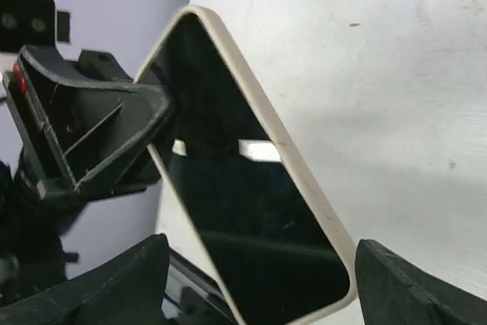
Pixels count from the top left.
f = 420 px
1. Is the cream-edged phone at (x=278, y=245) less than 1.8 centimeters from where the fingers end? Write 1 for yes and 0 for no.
0
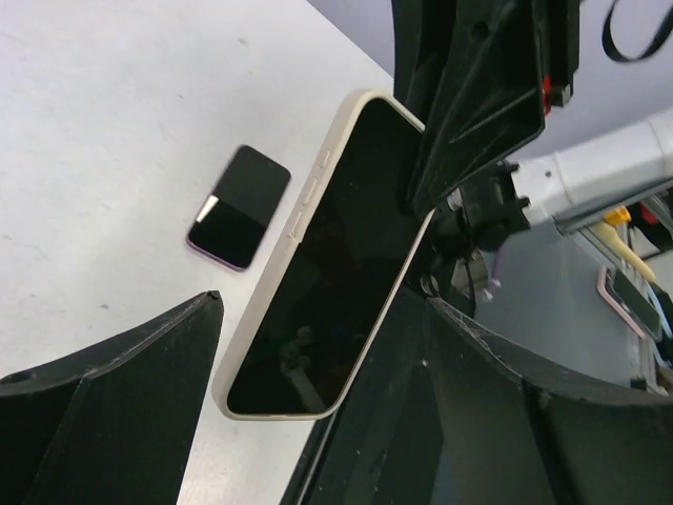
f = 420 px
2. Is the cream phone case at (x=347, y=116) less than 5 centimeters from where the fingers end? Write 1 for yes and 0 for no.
0
